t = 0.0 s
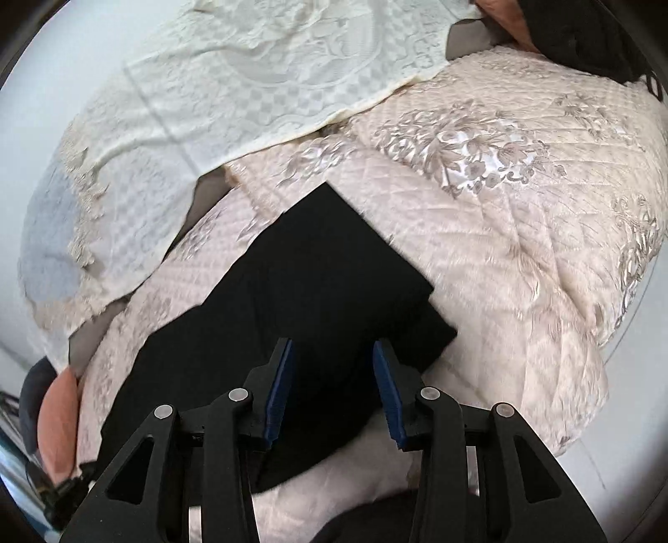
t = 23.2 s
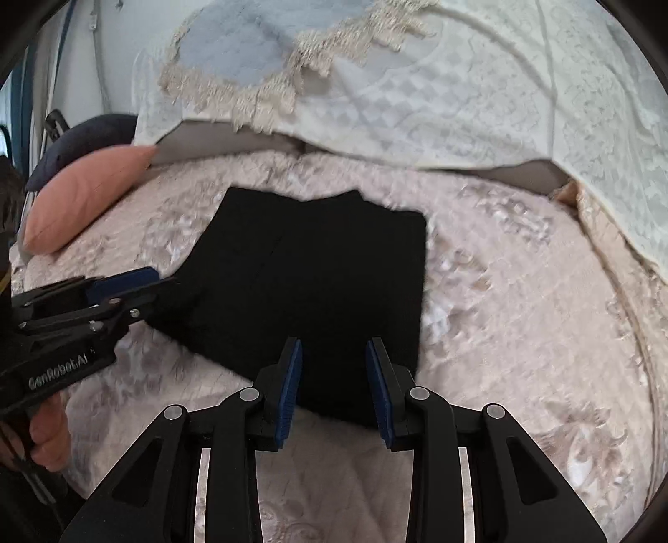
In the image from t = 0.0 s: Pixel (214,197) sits 0.52 m from the camera.
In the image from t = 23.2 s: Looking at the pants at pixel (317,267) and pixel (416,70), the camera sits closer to the pants at pixel (317,267).
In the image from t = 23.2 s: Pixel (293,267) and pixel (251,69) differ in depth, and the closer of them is pixel (293,267).
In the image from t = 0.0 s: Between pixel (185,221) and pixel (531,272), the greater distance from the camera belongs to pixel (185,221).
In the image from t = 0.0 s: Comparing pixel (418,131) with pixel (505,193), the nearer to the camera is pixel (505,193).
